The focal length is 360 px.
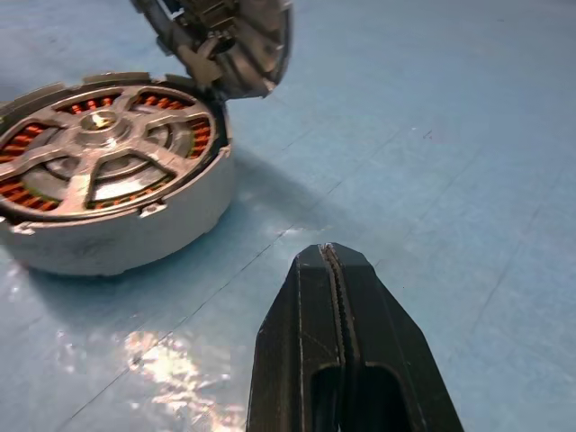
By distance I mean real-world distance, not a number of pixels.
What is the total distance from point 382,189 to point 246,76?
7.8 centimetres

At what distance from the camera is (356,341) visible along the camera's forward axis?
0.201 ft

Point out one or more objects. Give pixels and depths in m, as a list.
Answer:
- rotor [112,148]: 0.130 m

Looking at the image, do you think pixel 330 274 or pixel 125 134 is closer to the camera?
pixel 330 274

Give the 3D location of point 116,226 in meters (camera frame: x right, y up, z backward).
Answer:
(-0.052, -0.003, -0.110)

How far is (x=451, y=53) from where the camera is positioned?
26.3 cm

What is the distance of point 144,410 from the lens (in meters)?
0.101

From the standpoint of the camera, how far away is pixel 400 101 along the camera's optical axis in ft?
0.709

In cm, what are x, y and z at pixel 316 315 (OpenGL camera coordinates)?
(0.6, -1.9, -6.7)

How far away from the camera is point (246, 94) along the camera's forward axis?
0.465 feet

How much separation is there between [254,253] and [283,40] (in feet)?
0.251

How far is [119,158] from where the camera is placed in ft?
0.430

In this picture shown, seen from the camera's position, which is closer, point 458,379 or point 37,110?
point 458,379

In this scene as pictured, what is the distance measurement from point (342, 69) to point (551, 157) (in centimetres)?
13.3

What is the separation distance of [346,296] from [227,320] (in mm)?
61

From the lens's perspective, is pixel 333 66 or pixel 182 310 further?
pixel 333 66

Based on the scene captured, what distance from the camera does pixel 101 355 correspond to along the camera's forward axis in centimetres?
11.1

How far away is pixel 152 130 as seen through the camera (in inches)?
5.68
